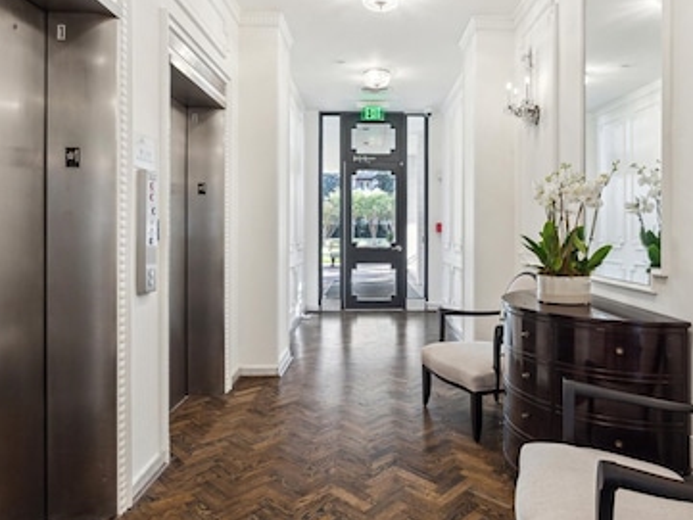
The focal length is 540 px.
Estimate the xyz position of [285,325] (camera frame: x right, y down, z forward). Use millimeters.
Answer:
(-572, 623, 5238)

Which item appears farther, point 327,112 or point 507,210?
point 327,112

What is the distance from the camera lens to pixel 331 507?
101 inches

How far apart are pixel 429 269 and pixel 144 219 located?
660cm

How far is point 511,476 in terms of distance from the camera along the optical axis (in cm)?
282

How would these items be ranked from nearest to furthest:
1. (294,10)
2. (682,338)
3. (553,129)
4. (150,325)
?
(682,338)
(150,325)
(553,129)
(294,10)

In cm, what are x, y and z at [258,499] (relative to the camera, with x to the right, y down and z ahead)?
(-42, 116, 266)

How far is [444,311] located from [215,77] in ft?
7.80

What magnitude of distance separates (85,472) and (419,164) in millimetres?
7326

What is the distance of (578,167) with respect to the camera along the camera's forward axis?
3286mm

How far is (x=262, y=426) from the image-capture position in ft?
11.9

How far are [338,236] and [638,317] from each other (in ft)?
22.0

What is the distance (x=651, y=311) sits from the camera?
96.9 inches

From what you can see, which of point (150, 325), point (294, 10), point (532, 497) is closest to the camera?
point (532, 497)

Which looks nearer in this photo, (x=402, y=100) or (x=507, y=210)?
(x=507, y=210)

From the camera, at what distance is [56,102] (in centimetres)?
238

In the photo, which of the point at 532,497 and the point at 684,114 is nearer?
the point at 532,497

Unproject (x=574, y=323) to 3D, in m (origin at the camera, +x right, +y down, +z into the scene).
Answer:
(1.02, 0.28, 2.37)

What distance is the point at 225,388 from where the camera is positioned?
4.34 m

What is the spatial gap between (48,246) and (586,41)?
10.2 ft

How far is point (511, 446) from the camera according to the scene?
2.81 metres

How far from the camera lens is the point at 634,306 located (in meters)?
2.66

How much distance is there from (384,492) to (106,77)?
91.0 inches
